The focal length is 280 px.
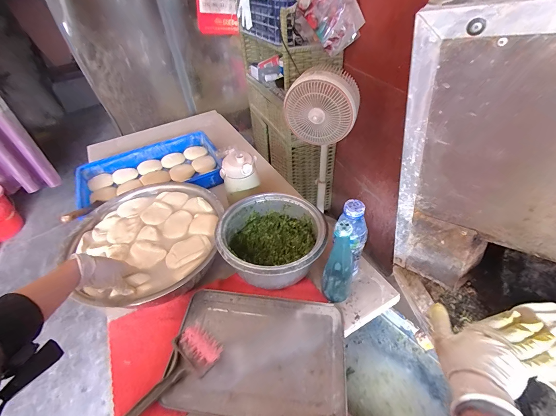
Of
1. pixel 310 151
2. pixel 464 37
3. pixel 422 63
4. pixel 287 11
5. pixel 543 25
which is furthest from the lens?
pixel 310 151

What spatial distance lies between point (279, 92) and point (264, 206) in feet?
2.960

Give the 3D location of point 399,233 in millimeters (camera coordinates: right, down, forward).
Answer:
(227, 49, 524)

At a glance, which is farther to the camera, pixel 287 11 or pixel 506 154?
pixel 287 11

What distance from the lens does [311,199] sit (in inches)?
68.49

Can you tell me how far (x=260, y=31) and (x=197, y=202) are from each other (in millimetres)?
913

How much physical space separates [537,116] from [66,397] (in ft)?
5.916

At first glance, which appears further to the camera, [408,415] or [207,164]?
[207,164]

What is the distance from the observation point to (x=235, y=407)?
1.666 feet

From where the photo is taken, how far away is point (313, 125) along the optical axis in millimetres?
992

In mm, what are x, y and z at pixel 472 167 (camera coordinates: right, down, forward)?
(244, -51, 352)

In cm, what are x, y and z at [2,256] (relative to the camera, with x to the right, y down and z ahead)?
(-190.0, 33.7, 193.3)

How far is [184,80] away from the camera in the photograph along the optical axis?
160.9 cm

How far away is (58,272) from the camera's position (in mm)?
464

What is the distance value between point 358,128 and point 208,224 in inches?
37.87

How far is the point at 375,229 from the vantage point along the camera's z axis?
1.483 metres

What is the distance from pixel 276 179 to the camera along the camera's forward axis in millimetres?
1068

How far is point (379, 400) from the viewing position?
731mm

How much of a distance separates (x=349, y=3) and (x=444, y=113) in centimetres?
95.9

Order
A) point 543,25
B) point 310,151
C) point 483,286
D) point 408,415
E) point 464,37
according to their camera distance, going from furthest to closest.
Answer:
point 310,151 > point 408,415 > point 483,286 > point 464,37 > point 543,25

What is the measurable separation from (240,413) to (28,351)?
1.126 feet

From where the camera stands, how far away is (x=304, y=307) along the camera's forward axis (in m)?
0.634

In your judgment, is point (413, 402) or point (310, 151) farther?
point (310, 151)
